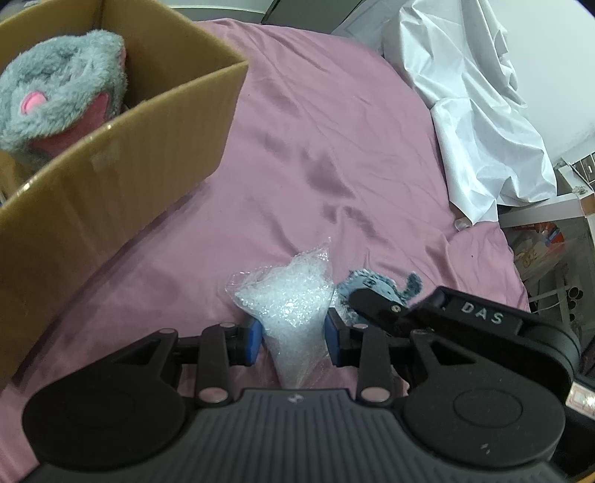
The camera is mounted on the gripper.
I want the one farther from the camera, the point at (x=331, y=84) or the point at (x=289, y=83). the point at (x=331, y=84)
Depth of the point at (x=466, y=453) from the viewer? 35 mm
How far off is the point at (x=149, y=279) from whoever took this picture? 135 mm
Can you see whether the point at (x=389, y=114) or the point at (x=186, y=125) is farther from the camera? the point at (x=389, y=114)
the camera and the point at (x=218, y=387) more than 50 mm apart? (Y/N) Y
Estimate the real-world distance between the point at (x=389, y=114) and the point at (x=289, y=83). 157 mm
